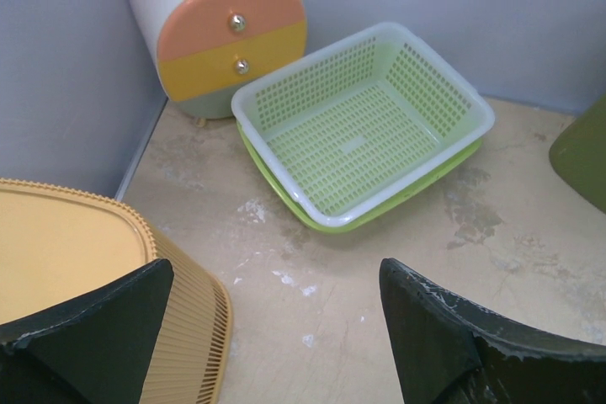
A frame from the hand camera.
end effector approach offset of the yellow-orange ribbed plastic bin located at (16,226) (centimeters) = 7.3
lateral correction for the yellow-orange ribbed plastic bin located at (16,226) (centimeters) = left: 18.5
